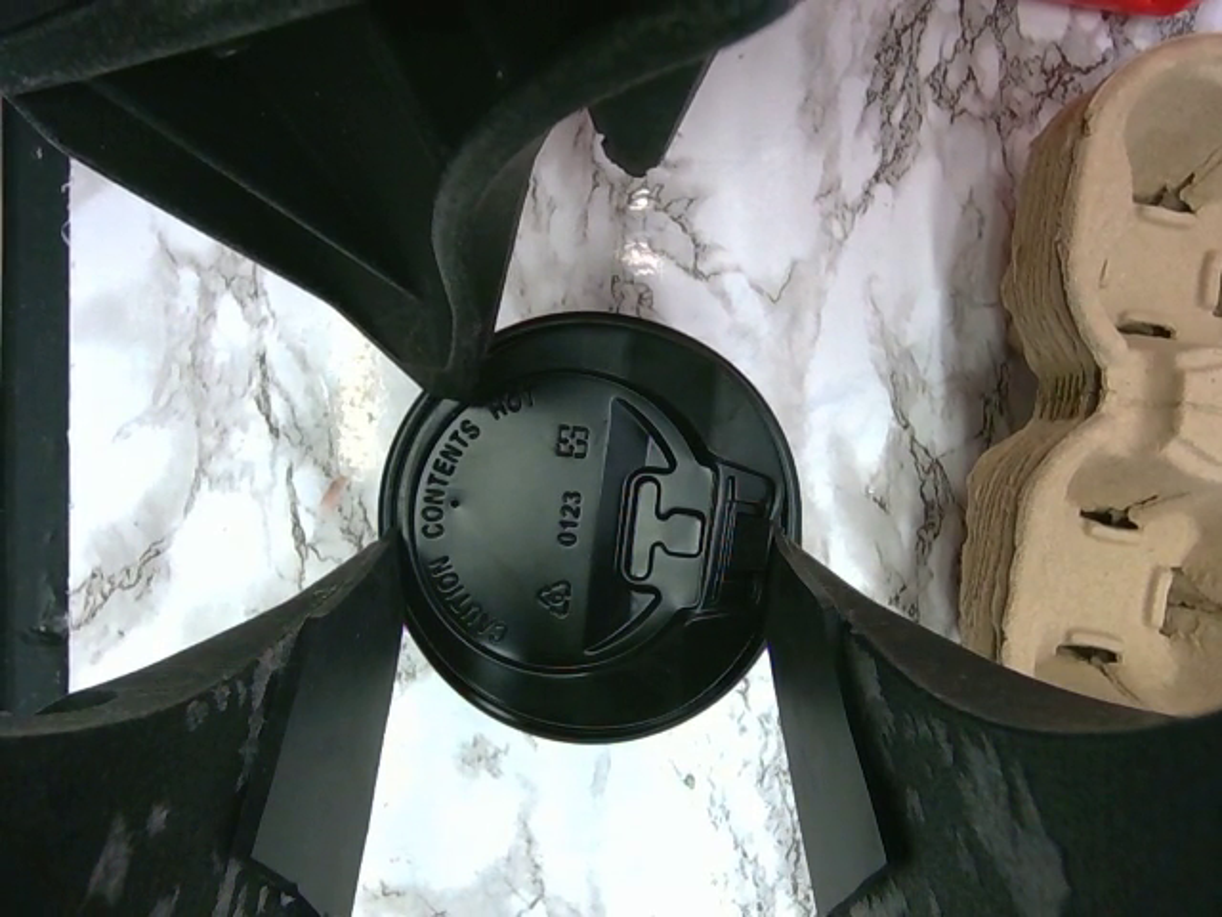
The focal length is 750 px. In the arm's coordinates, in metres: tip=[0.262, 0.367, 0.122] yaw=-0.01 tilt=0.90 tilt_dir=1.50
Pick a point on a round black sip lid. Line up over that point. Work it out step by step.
Round black sip lid: pixel (587, 514)
Going straight down, the gripper lands at: (585, 561)
Error right in the picture ≈ 0.000 m
Error up in the picture ≈ 0.009 m
Picture right, in the arm's axes = (cos(yaw), sin(yaw)) = (cos(-0.01), sin(-0.01)) = (1.000, -0.010)
Picture up, in the arm's axes = (-sin(yaw), cos(yaw)) = (0.010, 1.000)
Move = error right * picture right + error up * picture up = 0.000 * (1.000, -0.010) + 0.009 * (0.010, 1.000) = (0.000, 0.009) m
Goal = tip + move = (0.262, 0.367) + (0.000, 0.009) = (0.262, 0.376) m
Distance to move = sqrt(0.000^2 + 0.009^2) = 0.009 m
Lined up to begin with (within 0.02 m)? 0.009 < 0.02, so yes
